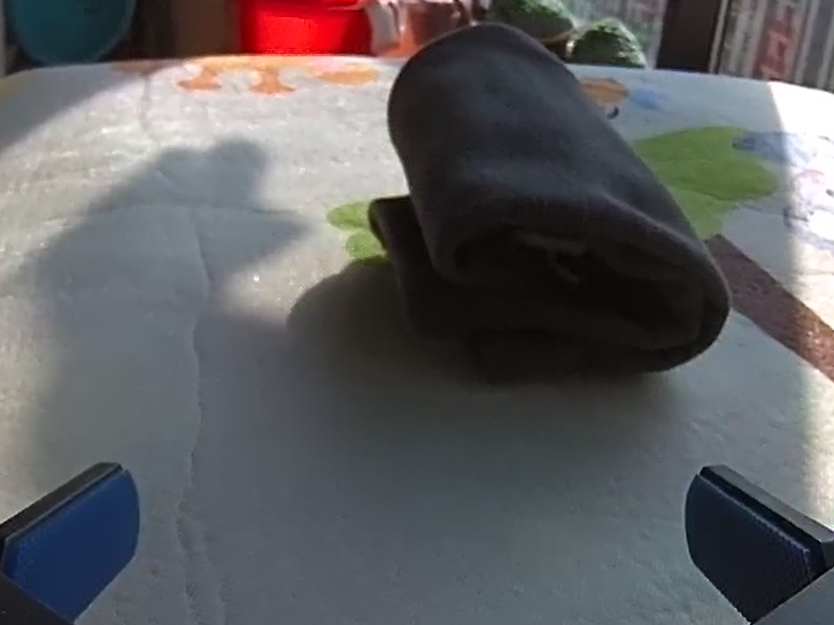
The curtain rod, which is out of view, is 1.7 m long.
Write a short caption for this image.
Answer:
A folded dark cloth rests in front of an open gripper on a sunlit, patterned surface.
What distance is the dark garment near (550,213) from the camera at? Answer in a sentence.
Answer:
The dark garment near (550,213) is at a depth of 10.6 inches.
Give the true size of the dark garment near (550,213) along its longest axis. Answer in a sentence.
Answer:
At its longest, the dark garment near (550,213) measures roughly 5.9 inches.
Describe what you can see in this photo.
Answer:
A folded piece of dark fabric sits on a pale surface printed with colourful shapes, with two blue gripper fingers at the lower corners. Sunlight and shadows fall across the surface. Behind it are a bright red container, a teal object and some green rounded things.
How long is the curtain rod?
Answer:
1.7 m
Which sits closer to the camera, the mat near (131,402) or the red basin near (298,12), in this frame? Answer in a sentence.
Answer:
The mat near (131,402) and the red basin near (298,12) differ in depth, and the closer of them is the mat.
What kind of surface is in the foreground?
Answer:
It is a pale, soft-looking surface with a colourful printed pattern.
